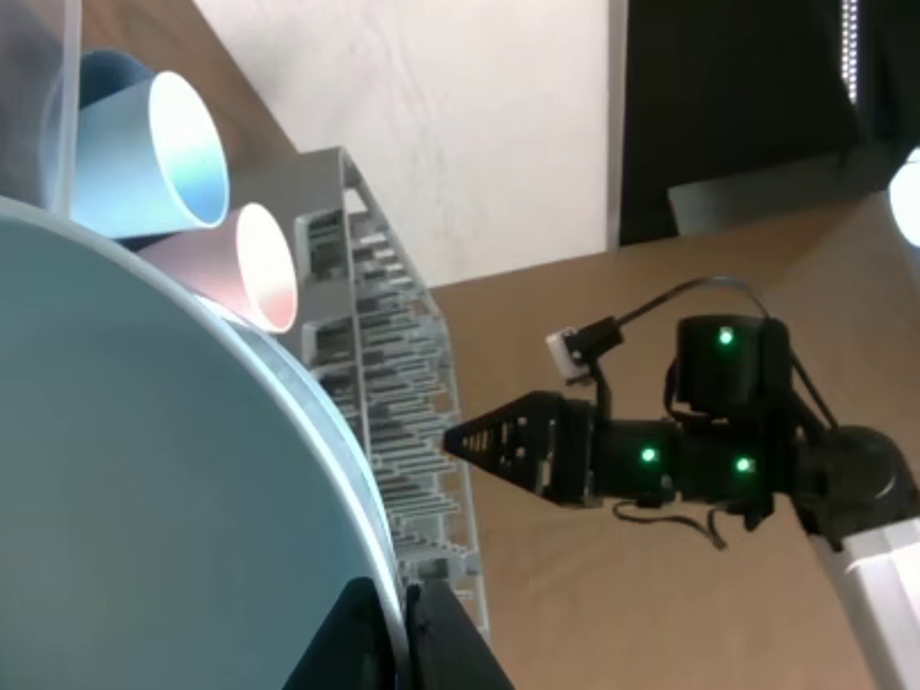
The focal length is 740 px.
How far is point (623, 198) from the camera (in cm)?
114.3
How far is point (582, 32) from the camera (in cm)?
83.5
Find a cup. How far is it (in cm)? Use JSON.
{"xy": [148, 191], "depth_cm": 34.5}
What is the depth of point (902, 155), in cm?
116.6
